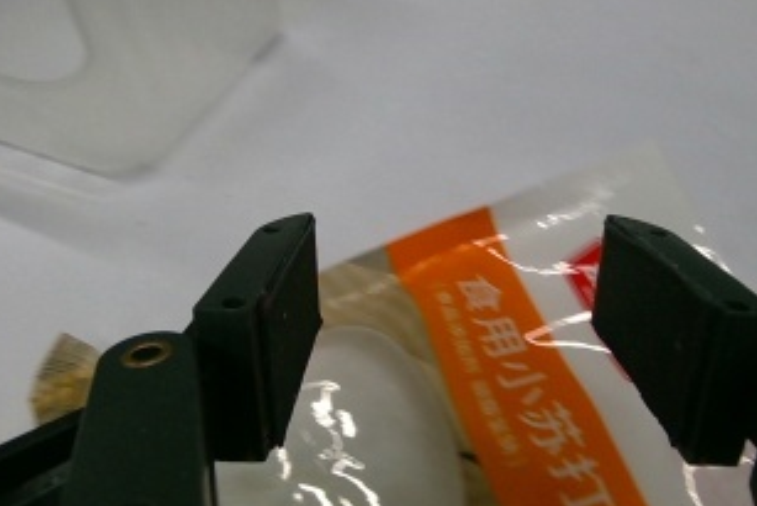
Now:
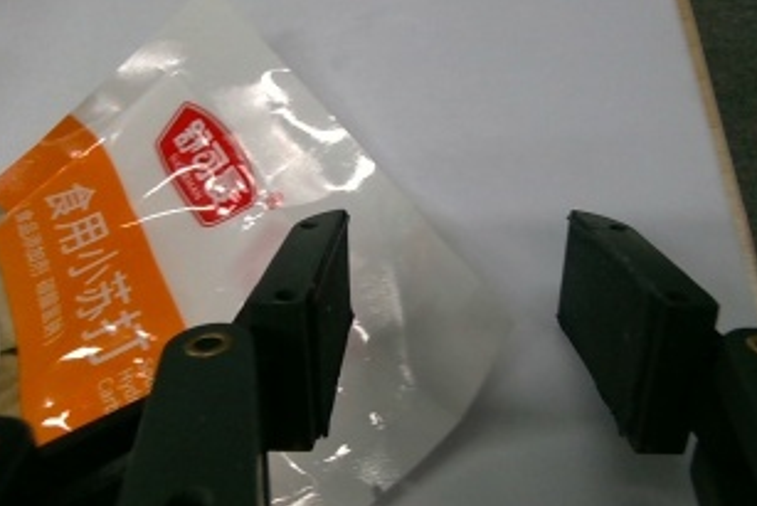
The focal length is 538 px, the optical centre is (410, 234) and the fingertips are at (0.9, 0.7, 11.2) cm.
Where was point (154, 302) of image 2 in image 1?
[607, 456]
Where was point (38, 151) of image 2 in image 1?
[440, 227]
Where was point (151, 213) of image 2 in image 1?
[565, 340]
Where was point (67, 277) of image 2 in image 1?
[500, 386]
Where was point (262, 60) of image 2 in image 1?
[685, 216]
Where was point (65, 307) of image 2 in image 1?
[513, 424]
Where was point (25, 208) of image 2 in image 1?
[443, 288]
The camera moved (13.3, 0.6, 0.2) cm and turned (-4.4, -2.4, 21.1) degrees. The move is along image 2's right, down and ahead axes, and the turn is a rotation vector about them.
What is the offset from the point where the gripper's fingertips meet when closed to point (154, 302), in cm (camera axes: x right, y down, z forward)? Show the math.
In image 1: (607, 456)
Lens distortion: small
Without the rotation = (607, 456) rotated by (4.4, 2.4, -21.1) degrees = (687, 325)
Shift in x = 687 - 154 = 533 px
Pixels from centre = 687 - 410 = 277 px
Depth = (focal length · move right - pixels from centre · move ahead) / shift = (538 · 13.3 - 277 · 0.2) / 533 = (7155.4 - 55.4) / 533 = 7100 / 533 = 13.3 cm
Right of the camera = (x - centre x) · depth / focal length = (154 - 410) · 13.3 / 538 = -6.3 cm
Down from the camera = (y - centre y) · depth / focal length = (302 - 234) · 13.3 / 538 = 1.7 cm
Offset = (right, down, depth) - fingertips = (-6.3, 1.7, 13.3) - (0.9, 0.7, 11.2) = (-7.2, 1.0, 2.1) cm
Between the fingers? no
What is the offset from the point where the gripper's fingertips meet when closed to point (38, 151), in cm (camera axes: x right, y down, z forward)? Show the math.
In image 1: (440, 227)
Lens distortion: small
Without the rotation = (440, 227) rotated by (4.4, 2.4, -21.1) degrees = (450, 172)
Shift in x = 450 - 38 = 412 px
Pixels from centre = 450 - 410 = 40 px
Depth = (focal length · move right - pixels from centre · move ahead) / shift = (538 · 13.3 - 40 · 0.2) / 412 = (7155.4 - 8) / 412 = 7147.4 / 412 = 17.3 cm
Right of the camera ≈ -12.1 cm
Down from the camera ≈ -2.7 cm
Offset = (right, down, depth) - fingertips = (-12.1, -2.7, 17.3) - (0.9, 0.7, 11.2) = (-13.0, -3.4, 6.1) cm
Between the fingers? no
